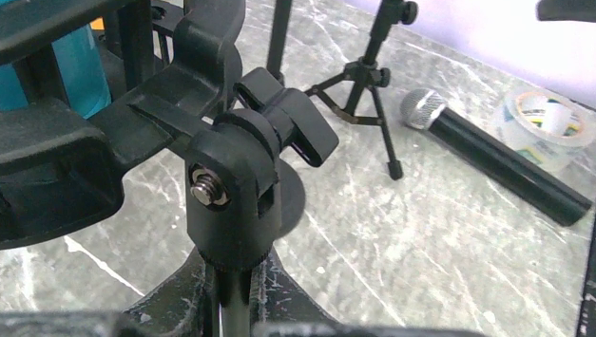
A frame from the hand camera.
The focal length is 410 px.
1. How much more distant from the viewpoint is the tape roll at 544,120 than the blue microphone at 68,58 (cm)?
45.3
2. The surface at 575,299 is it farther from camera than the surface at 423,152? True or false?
False.
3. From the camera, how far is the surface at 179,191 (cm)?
41.1
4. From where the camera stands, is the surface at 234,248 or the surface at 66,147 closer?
surface at 66,147
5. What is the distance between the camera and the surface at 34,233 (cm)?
8.0
